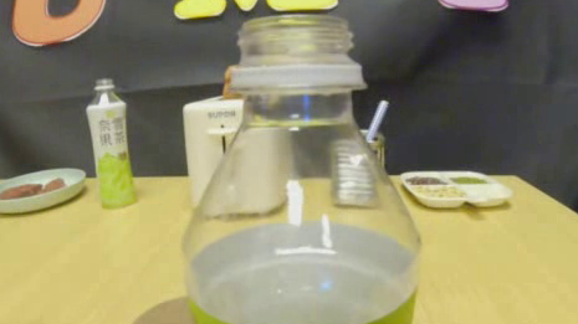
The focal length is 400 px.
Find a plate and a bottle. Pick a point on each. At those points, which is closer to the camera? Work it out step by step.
Plate: at (41, 201), depth: about 52.8 cm
Bottle: at (301, 241), depth: about 8.8 cm
Compare the depths: 8.8 < 52.8
Closer to the camera: bottle
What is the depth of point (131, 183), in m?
0.553
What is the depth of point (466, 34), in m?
0.648
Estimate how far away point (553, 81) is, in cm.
62.5
